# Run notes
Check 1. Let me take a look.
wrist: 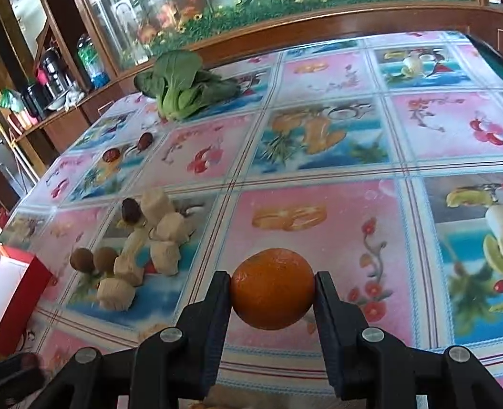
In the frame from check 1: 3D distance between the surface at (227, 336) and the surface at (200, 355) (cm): 9.4
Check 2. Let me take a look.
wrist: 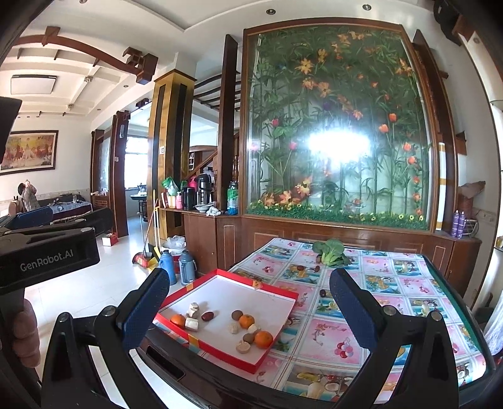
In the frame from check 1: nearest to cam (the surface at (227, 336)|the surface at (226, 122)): surface at (227, 336)
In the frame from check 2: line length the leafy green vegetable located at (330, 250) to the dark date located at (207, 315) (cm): 50.7
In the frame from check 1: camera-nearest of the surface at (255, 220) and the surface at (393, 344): surface at (393, 344)
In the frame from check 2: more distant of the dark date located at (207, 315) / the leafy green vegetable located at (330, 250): leafy green vegetable
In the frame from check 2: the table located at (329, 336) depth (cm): 32.3
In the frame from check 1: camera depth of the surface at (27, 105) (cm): 131.4
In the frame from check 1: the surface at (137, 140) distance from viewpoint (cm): 43.2
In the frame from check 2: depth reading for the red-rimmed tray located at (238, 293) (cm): 49.2
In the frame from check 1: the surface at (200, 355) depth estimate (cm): 7.0
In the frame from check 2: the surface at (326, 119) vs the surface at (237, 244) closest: surface at (326, 119)
